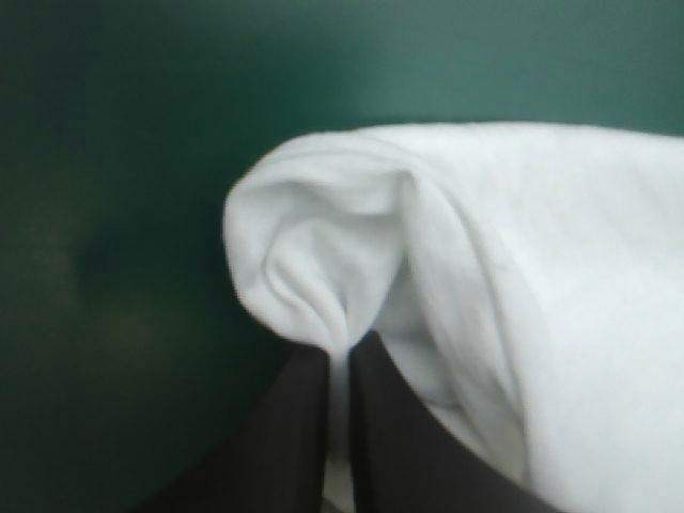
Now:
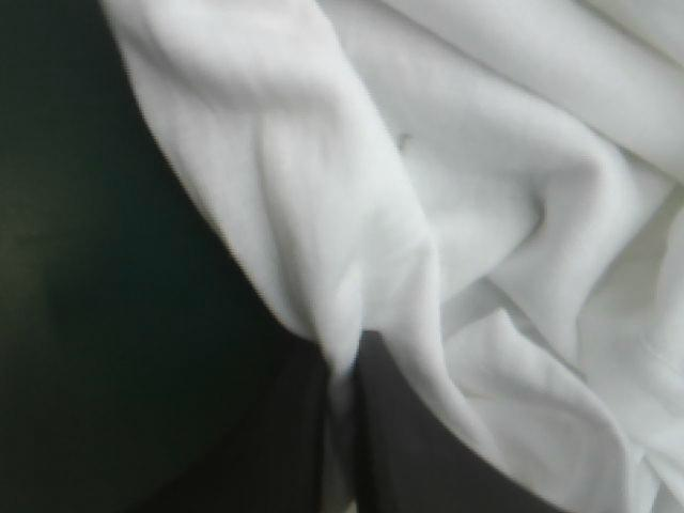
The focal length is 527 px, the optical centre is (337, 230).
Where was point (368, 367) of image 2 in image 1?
on the gripper
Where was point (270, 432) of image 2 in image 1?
on the gripper
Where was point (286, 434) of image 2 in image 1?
on the gripper
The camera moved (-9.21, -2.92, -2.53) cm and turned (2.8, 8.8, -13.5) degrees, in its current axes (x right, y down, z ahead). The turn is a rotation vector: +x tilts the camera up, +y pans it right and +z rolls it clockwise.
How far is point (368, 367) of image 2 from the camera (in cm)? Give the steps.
Match in image 1: it moves with the camera, so can't triangulate
Depth by eye ≈ 9.7 cm
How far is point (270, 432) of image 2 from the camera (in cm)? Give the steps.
Match in image 1: it moves with the camera, so can't triangulate
Depth by eye ≈ 7.7 cm
